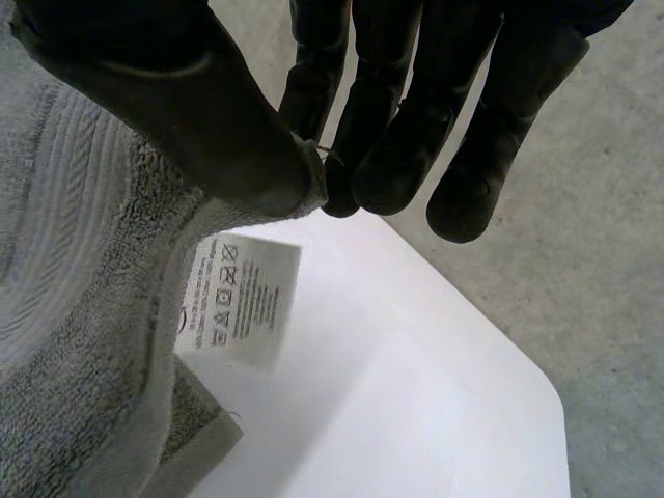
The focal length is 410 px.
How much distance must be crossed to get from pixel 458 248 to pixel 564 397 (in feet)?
0.824

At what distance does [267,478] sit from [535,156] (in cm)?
45.9

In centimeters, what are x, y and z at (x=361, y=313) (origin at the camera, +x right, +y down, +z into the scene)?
(3.3, 6.8, 40.8)

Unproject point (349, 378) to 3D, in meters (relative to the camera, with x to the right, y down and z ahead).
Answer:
(0.017, 0.108, 0.333)

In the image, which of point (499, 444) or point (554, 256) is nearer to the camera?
point (499, 444)

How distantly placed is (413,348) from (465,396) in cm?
6.8

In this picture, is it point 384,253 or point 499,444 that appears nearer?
point 499,444

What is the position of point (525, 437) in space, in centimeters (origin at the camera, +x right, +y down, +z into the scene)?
(20.1, 19.5, 41.2)

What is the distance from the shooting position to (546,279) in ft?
1.731

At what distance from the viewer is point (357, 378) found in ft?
1.111

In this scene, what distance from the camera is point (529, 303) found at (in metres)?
0.545

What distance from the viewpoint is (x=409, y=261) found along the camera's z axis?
21.88 inches

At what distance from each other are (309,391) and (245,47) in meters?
0.542

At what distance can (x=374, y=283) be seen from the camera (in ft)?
1.520

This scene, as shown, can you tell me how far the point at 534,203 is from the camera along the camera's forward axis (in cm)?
51.0

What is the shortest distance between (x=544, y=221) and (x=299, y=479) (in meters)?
0.428

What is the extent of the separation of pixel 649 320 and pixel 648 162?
0.189 meters

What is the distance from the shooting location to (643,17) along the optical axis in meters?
0.419

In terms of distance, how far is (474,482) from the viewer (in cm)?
32.1

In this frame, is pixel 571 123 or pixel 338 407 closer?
pixel 338 407

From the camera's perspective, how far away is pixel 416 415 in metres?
0.342
